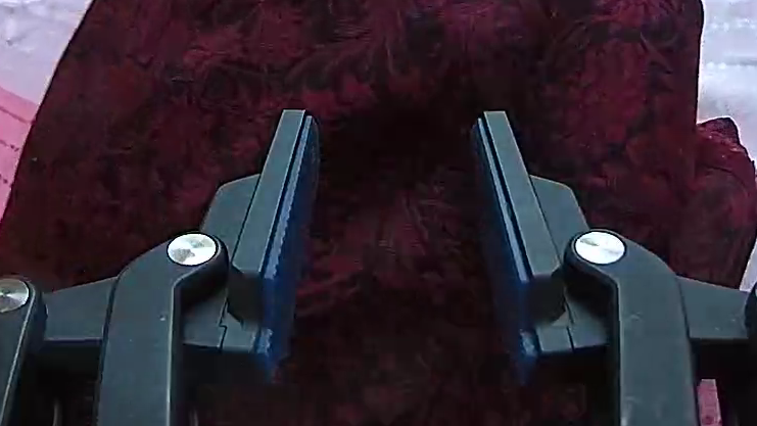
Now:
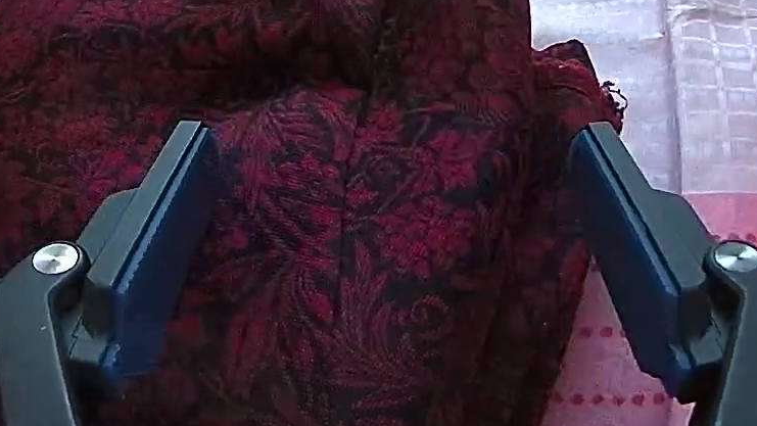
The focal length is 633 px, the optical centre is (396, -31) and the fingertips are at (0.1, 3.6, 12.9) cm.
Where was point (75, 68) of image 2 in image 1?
[187, 118]
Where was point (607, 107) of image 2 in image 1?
out of view
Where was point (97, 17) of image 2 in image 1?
[210, 55]
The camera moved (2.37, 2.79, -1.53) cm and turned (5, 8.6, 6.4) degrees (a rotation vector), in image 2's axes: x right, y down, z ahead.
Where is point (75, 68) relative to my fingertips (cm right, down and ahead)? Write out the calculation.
In image 1: (187, 118)
Lens distortion: noticeable, but triangulation still works here
With the camera's turn undone = (187, 118) rotated by (-5, -8.6, -6.4) degrees = (91, 220)
Disparity in y = 220 - 68 = 152 px
Pixels from centre = 220 - (-31) = 251 px
Depth = (focal length * move down - pixels from centre * move ahead) / disparity = (633 * 2.79 - 251 * (-1.53)) / 152 = (1766.07 - (-384.03)) / 152 = 2150.1 / 152 = 14.1 cm
Right of the camera ≈ -8.0 cm
Down from the camera ≈ 2.5 cm
From the fingertips = (right, down, depth) - fingertips = (-8.0, 2.5, 14.1) - (0.1, 3.6, 12.9) = (-8.1, -1.1, 1.2) cm
Between the fingers? no
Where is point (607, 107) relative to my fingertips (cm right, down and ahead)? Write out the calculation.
In image 1: out of view, so can't triangulate
Depth by eye ≈ 15.9 cm
Right of the camera ≈ 5.6 cm
Down from the camera ≈ 3.7 cm
From the fingertips = (right, down, depth) - fingertips = (5.6, 3.7, 15.9) - (0.1, 3.6, 12.9) = (5.5, 0.1, 3.0) cm
Between the fingers? no
